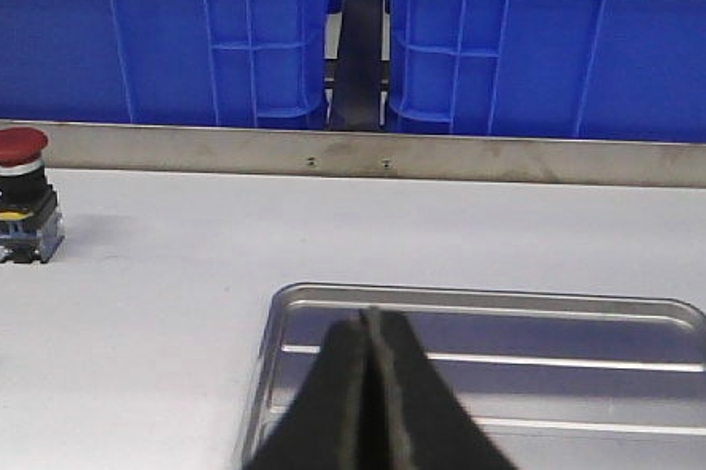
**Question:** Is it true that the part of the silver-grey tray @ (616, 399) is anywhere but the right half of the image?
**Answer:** no

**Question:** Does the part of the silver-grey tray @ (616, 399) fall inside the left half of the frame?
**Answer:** no

